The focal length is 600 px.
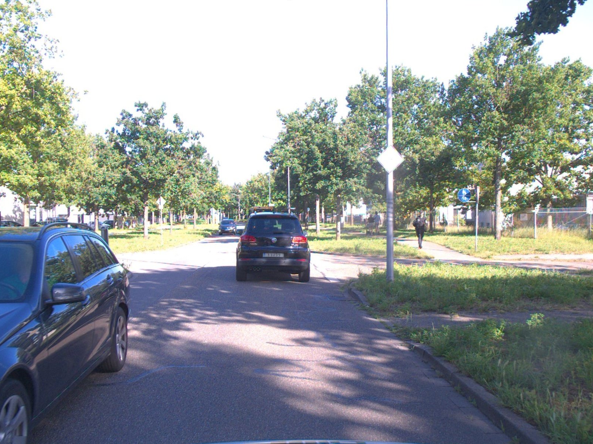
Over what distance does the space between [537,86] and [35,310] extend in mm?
28748

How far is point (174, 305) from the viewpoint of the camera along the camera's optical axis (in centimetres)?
1053

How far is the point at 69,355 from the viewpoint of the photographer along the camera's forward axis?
4.37 meters

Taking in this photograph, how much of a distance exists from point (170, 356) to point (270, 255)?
724 cm

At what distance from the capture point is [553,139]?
29400 millimetres

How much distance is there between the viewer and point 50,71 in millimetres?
15340

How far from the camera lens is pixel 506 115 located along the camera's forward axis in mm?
28509

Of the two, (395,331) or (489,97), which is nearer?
(395,331)

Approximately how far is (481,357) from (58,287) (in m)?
3.98

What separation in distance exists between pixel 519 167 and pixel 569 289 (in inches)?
1067

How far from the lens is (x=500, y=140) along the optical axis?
31.2m

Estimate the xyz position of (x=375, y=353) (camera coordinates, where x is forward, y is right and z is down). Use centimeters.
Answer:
(704, 92, 147)

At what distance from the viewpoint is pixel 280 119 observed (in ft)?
154

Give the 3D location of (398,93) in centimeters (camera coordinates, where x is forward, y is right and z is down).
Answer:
(5494, 940, -1122)

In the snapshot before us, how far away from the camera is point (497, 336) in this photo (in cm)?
708

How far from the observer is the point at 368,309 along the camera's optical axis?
1055 cm

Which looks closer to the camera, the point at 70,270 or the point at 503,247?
the point at 70,270

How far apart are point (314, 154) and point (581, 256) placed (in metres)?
14.6

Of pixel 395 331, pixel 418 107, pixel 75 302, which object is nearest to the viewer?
pixel 75 302

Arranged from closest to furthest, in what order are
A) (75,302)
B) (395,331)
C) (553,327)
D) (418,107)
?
(75,302), (553,327), (395,331), (418,107)

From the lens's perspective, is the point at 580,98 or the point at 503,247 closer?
the point at 503,247

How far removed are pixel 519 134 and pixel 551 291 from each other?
20.2 m

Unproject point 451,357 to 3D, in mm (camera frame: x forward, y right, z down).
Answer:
(6221, 1603, 1341)
